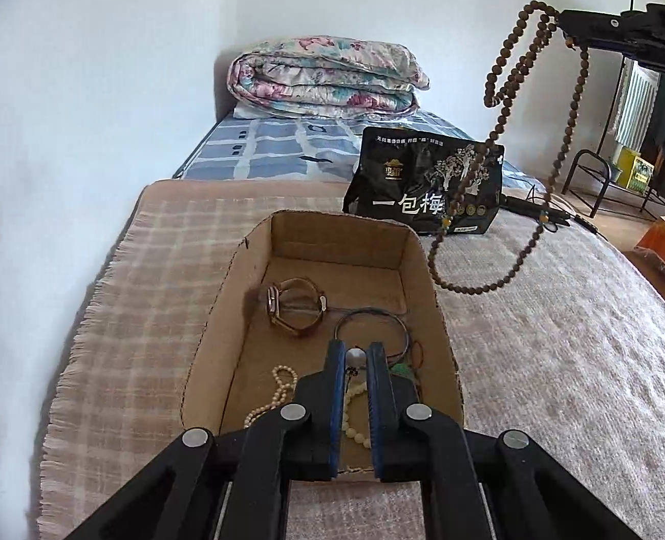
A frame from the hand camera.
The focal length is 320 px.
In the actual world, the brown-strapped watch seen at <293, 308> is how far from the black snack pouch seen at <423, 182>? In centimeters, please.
24.4 centimeters
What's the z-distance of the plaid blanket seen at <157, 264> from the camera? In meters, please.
0.346 meters
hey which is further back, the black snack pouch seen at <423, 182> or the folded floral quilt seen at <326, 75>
the folded floral quilt
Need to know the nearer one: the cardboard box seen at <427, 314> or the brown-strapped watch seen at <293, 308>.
the cardboard box
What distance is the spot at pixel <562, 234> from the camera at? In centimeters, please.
51.1 centimeters
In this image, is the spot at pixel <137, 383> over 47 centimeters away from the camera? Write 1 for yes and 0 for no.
0
